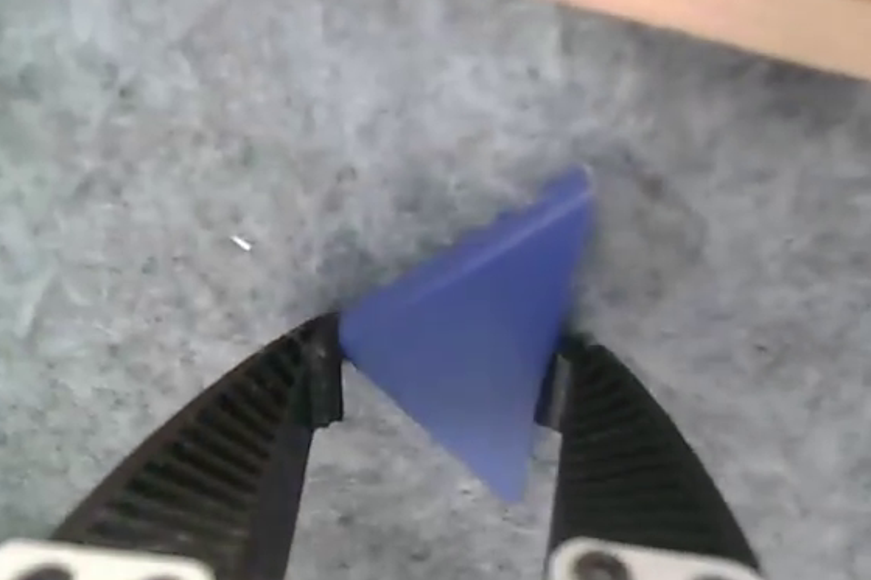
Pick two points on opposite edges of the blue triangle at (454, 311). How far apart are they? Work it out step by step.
True size ≈ 3.0 cm
Edge pixels: (374, 291), (556, 338)
Apparent size = √((556 − 374)² + (338 − 291)²) = 188 px
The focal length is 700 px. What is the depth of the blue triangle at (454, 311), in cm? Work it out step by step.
Distance from the camera = focal length × true size / apparent size = 700 × 3.0 / 188 = 11.2 cm
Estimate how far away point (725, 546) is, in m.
0.08
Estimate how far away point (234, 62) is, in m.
0.09
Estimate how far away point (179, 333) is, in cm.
11.9
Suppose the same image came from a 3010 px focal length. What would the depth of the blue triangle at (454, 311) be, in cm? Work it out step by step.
Distance from the camera = focal length × true size / apparent size = 3010 × 3.0 / 188 = 48.0 cm
